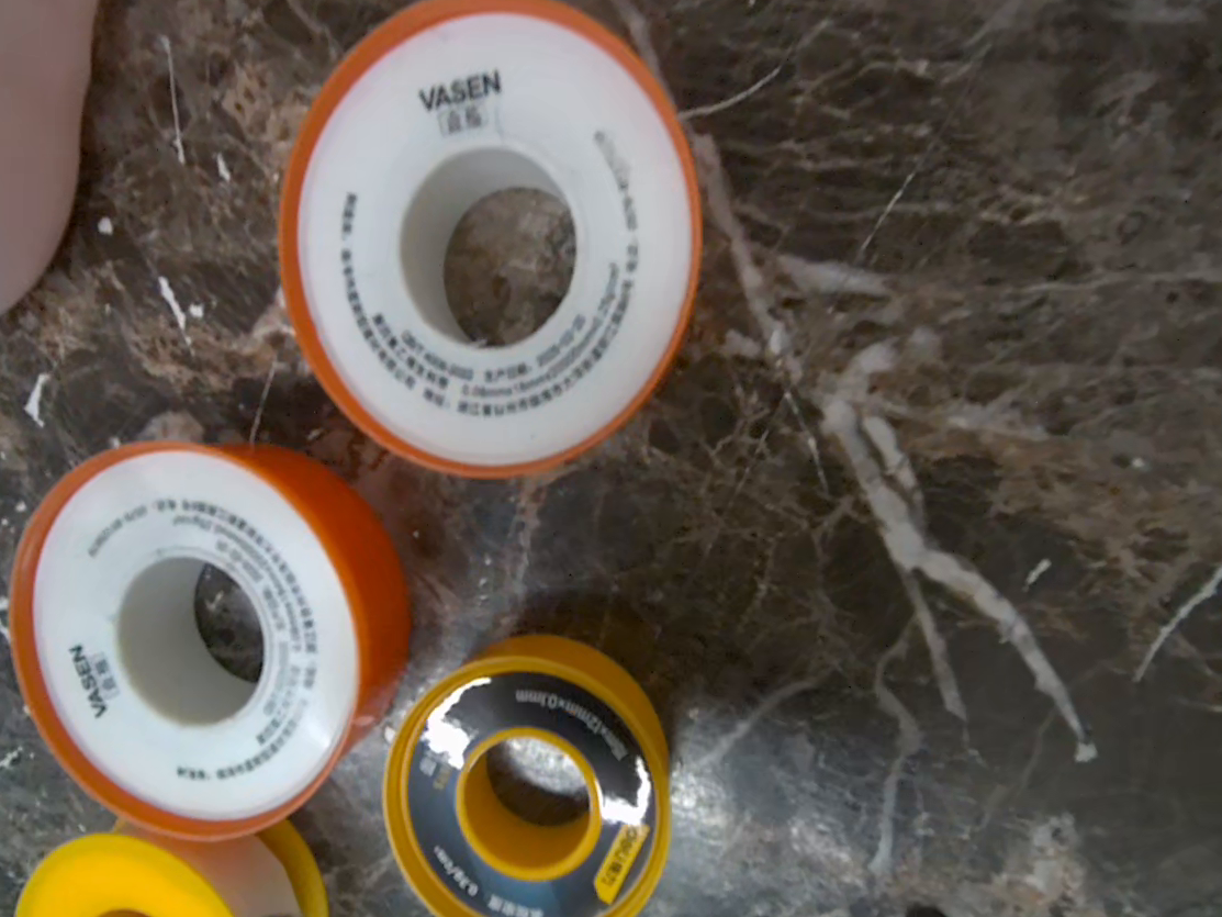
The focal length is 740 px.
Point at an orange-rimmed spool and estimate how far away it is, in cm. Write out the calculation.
Pixel: (488, 92)
Edges: (280, 233), (701, 233)
Size in pixels = 701 - 280 = 421 px
True size ≈ 7.2 cm
Depth = focal length * true size / size in pixels = 740 * 7.2 / 421 = 12.7 cm
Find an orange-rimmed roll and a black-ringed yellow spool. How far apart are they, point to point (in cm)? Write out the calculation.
Orange-rimmed roll: at (202, 751), depth ≈ 14.4 cm
Black-ringed yellow spool: at (539, 888), depth ≈ 14.5 cm
Gap across the image ≈ 7.0 cm
Depth gap = 14.5 - 14.4 = 0.1 cm
Distance = sqrt(gap across the image^2 + depth gap^2) = sqrt(7.0^2 + 0.1^2) = 7.0 cm
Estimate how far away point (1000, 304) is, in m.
0.14
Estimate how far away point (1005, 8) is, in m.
0.13
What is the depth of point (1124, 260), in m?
0.13
